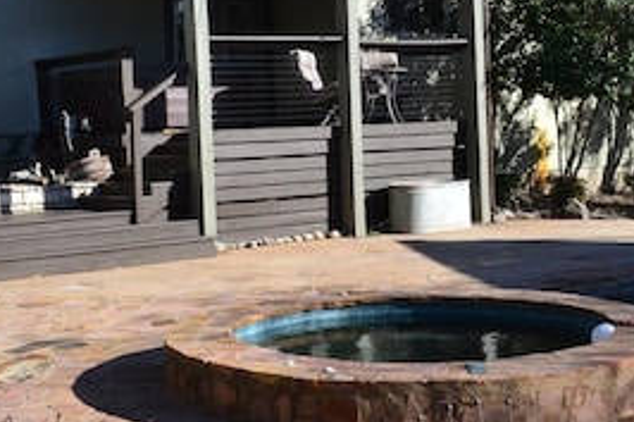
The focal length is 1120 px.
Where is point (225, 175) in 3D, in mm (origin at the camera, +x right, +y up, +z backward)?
(-1021, 398, -12432)

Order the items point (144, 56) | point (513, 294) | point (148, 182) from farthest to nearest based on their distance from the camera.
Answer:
point (144, 56), point (148, 182), point (513, 294)

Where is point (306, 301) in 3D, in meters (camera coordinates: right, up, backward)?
(-0.08, -0.59, -7.49)

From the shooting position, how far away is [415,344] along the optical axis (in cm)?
729

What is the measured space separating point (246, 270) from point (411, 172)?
411 centimetres

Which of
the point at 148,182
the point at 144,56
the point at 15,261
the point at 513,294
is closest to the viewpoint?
the point at 513,294

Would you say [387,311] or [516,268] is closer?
[387,311]

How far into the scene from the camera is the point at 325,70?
50.4 ft

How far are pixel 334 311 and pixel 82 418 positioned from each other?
2426mm

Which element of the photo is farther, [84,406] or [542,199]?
[542,199]

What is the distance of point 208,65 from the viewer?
39.2 ft

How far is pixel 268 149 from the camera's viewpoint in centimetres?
1279

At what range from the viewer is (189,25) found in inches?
467

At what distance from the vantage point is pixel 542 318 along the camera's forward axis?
7.08 metres

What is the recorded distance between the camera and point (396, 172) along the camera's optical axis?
14084mm

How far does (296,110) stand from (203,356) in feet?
30.5

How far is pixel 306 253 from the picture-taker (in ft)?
39.1

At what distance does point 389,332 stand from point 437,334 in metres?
0.31

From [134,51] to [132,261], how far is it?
315 cm

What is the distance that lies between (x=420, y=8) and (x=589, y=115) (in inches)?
151

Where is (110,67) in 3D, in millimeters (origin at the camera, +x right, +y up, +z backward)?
(-2379, 1646, -12744)

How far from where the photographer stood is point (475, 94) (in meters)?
14.5

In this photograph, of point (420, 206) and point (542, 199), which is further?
point (542, 199)
